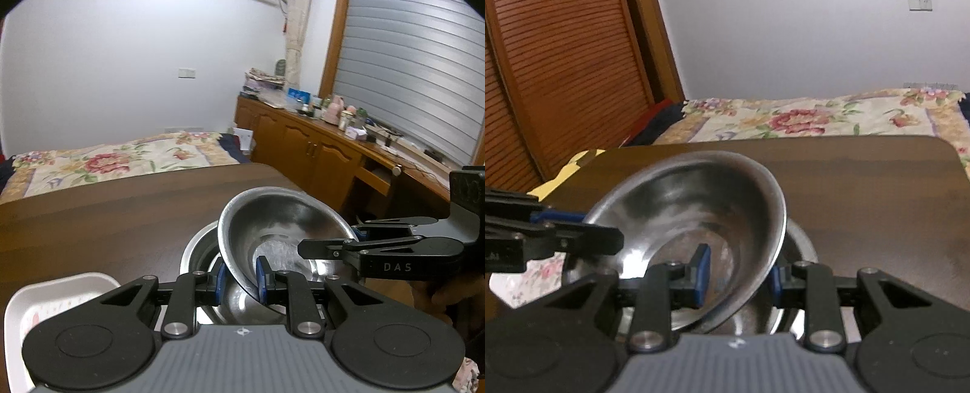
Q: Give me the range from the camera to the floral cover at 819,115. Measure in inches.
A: Roughly 48.4 inches
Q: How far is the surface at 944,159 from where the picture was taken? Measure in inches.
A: Roughly 12.2 inches
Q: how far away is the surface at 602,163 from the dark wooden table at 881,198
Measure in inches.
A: Roughly 20.2 inches
